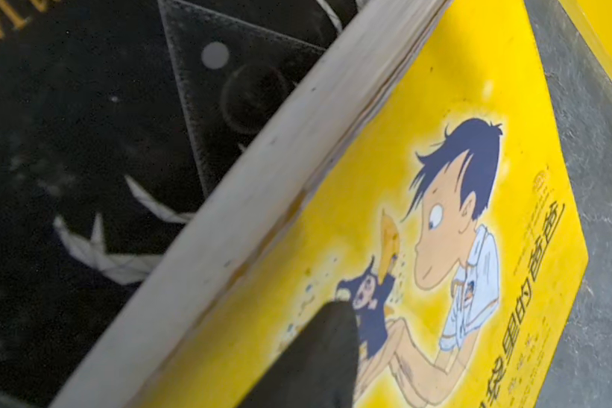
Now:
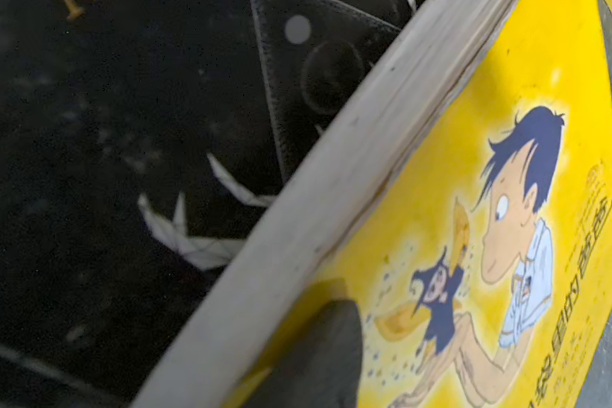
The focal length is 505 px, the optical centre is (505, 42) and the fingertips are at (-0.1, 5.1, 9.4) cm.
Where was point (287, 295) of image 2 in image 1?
[196, 307]
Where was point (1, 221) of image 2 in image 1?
out of view
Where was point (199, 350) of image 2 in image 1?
[109, 359]
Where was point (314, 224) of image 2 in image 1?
[226, 239]
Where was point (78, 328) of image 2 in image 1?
out of view
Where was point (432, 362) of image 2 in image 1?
[364, 367]
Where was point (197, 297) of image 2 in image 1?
[114, 310]
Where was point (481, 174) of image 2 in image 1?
[409, 186]
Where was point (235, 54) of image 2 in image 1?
[150, 81]
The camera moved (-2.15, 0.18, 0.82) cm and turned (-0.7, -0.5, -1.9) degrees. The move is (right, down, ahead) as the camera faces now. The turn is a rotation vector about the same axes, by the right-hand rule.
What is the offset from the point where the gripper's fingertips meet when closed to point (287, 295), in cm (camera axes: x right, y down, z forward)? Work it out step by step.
Match in image 1: (196, 307)
Lens distortion: small
Corrected for the turn = (196, 307) rotated by (0.7, 0.5, 1.9) degrees = (196, 288)
Parallax in x = 196 - 287 = -91 px
Pixels from centre = 196 - 505 = -309 px
Depth = (focal length * move right - pixels from centre * move ahead) / parallax = (505 * (-2.15) - (-309) * 0.82) / (-91) = (-1085.75 - (-253.38)) / (-91) = -832.37 / (-91) = 9.1 cm
Right of the camera ~ -4.0 cm
Down from the camera ~ 4.3 cm
Offset = (right, down, depth) - fingertips = (-4.0, 4.3, 9.1) - (-0.1, 5.1, 9.4) = (-3.9, -0.8, -0.3) cm
Is that point where the fingertips would close? maybe
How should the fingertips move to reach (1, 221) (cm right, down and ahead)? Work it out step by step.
Match in image 1: out of view, so can't triangulate
Depth ~ 7.5 cm
Right of the camera ~ -7.5 cm
Down from the camera ~ 2.5 cm
Offset = (right, down, depth) - fingertips = (-7.5, 2.5, 7.5) - (-0.1, 5.1, 9.4) = (-7.4, -2.6, -1.9) cm
Is that point where the fingertips would close? no
